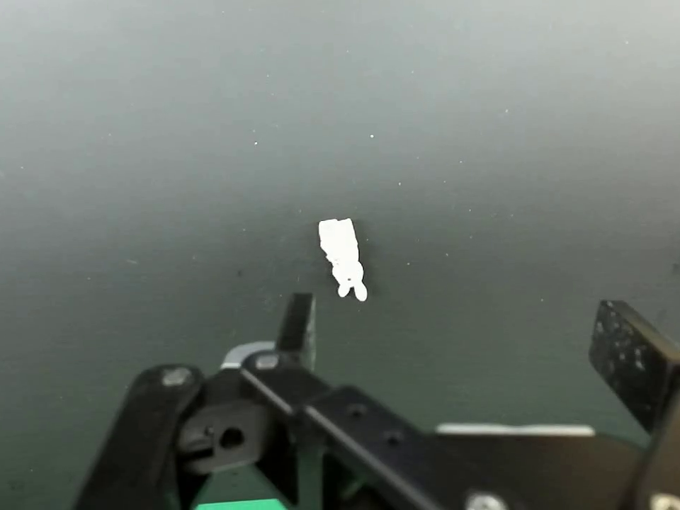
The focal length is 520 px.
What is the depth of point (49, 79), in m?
0.501
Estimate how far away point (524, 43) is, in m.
0.528
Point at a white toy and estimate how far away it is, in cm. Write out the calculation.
Position in the image: (336, 229)
Edges: (333, 219), (349, 291)
Size in pixels = √((349 − 333)² + (291 − 219)²) = 74 px
True size ≈ 8.4 cm
Distance from the camera = focal length × true size ÷ size in pixels = 520 × 8.4 ÷ 74 = 59.0 cm
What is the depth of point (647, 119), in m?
0.568
